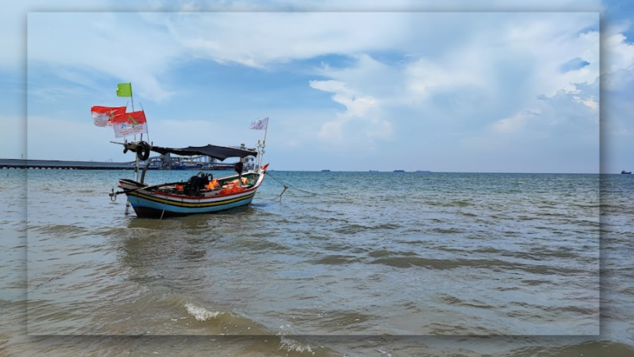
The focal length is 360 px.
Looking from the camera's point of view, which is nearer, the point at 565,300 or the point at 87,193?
the point at 565,300

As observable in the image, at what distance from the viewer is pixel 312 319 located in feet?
17.2

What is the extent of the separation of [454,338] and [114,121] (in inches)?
480

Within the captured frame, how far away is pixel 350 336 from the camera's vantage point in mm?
4770

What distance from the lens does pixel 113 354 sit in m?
4.04

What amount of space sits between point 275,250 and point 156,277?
3369 millimetres

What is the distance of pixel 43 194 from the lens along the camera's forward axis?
27141 millimetres

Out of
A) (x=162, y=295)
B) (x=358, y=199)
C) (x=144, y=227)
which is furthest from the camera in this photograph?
(x=358, y=199)

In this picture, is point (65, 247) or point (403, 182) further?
point (403, 182)

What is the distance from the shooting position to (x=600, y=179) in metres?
4.67

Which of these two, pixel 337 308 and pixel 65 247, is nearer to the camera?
pixel 337 308

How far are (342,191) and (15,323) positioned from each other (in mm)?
31345

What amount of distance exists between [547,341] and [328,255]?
534 centimetres

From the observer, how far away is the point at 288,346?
14.4 ft

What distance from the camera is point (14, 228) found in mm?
12750

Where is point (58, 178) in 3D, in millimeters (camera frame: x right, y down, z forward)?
(-38176, 46, 53719)

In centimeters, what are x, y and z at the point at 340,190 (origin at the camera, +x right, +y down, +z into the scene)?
(238, 124, 3734)

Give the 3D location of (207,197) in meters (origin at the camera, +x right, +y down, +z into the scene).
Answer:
(-5.06, 0.87, 16.83)

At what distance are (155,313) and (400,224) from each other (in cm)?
1094

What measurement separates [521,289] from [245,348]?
207 inches

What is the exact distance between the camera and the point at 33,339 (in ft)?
14.5

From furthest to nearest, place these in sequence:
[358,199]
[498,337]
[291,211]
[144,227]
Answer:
[358,199]
[291,211]
[144,227]
[498,337]

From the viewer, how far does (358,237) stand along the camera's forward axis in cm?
1177
